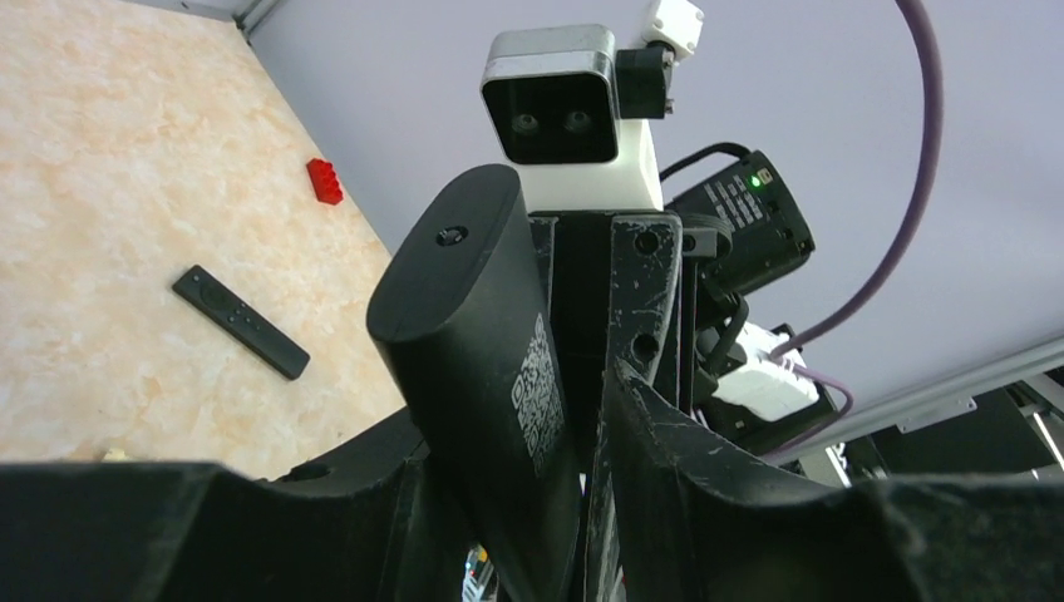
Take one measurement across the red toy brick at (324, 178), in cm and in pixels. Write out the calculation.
Actual size: about 7.1 cm
Edge pixels: (317, 158), (333, 205)
Size in pixels = sqrt((333 - 317)^2 + (205 - 158)^2) = 50 px
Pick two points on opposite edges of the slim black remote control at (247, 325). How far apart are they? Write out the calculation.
Actual size: about 15.1 cm
Edge pixels: (182, 275), (304, 369)
Size in pixels = sqrt((304 - 182)^2 + (369 - 275)^2) = 154 px
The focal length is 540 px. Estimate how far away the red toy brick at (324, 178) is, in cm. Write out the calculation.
Distance from the camera = focal length * actual size / size in pixels = 540 * 7.1 / 50 = 76.7 cm
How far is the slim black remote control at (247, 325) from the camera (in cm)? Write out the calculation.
Distance from the camera = focal length * actual size / size in pixels = 540 * 15.1 / 154 = 52.9 cm
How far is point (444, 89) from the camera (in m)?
0.816
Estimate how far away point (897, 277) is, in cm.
73.7
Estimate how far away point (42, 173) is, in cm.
47.2
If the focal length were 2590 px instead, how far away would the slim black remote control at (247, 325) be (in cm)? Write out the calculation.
Distance from the camera = focal length * actual size / size in pixels = 2590 * 15.1 / 154 = 254.0 cm
